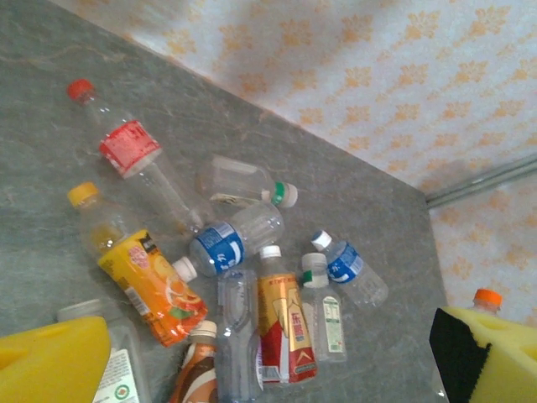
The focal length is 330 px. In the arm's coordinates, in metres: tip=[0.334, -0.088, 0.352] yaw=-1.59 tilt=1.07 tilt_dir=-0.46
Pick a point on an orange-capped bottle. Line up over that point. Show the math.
Orange-capped bottle: at (126, 252)
Where the gripper would land: (71, 355)
Error right in the image ≈ 0.021 m
Error up in the image ≈ 0.099 m
Image right, in the arm's axes = (cos(yaw), sin(yaw)) = (cos(-1.59), sin(-1.59)) = (-0.019, -1.000)
Image up, in the arm's axes = (-sin(yaw), cos(yaw)) = (1.000, -0.019)
Move = error right · image right + error up · image up = 0.021 · (-0.019, -1.000) + 0.099 · (1.000, -0.019) = (0.099, -0.023) m
Goal = tip + move = (0.334, -0.088) + (0.099, -0.023) = (0.433, -0.111) m
Length of the move = √(0.099² + (-0.023)²) = 0.102 m
Lined up to begin with (within 0.02 m)? 0.102 ≥ 0.02, so no
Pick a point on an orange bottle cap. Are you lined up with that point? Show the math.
Orange bottle cap: at (86, 189)
Where the gripper would land: (71, 355)
Error right in the image ≈ -0.030 m (as if seen from straight overhead; perspective puts the point's pixel right of the landing spot)
Error up in the image ≈ 0.165 m
Image right, in the arm's axes = (cos(yaw), sin(yaw)) = (cos(-1.59), sin(-1.59)) = (-0.019, -1.000)
Image up, in the arm's axes = (-sin(yaw), cos(yaw)) = (1.000, -0.019)
Move = error right · image right + error up · image up = -0.030 · (-0.019, -1.000) + 0.165 · (1.000, -0.019) = (0.166, 0.027) m
Goal = tip + move = (0.334, -0.088) + (0.166, 0.027) = (0.500, -0.061) m
Length of the move = √(0.166² + 0.027²) = 0.168 m
Lined up (within 0.02 m)? 0.168 ≥ 0.02, so no
